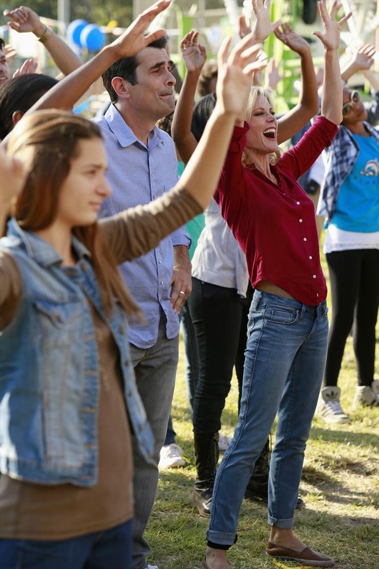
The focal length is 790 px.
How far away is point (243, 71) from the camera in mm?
2002

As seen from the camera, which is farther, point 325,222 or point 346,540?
point 325,222

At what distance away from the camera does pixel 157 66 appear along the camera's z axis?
3.16 meters

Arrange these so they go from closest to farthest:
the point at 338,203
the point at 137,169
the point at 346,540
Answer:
the point at 137,169, the point at 346,540, the point at 338,203

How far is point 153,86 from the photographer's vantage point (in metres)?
3.11

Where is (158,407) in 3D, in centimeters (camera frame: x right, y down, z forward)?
(-12, 48, 306)

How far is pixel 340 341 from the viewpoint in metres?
5.54

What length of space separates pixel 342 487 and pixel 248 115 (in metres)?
2.18

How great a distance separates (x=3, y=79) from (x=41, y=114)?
7.53 ft

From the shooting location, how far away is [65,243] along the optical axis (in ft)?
6.11

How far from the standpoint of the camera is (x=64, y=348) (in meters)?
1.76

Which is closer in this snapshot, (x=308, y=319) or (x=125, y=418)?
(x=125, y=418)

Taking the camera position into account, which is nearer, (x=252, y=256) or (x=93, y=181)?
(x=93, y=181)

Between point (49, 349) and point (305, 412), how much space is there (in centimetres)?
175

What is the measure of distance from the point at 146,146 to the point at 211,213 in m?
1.06

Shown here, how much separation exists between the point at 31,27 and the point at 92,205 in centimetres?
214

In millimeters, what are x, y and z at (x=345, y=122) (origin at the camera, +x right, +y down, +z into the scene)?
(1078, -1122, 5441)

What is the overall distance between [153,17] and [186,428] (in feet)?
11.0

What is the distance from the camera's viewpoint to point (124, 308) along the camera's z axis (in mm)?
1957

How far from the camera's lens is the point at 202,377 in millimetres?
3924

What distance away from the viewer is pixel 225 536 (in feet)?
10.2

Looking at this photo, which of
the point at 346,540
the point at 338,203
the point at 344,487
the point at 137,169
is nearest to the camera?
the point at 137,169

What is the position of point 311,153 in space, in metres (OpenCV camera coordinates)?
(0.53, -0.57, 3.41)
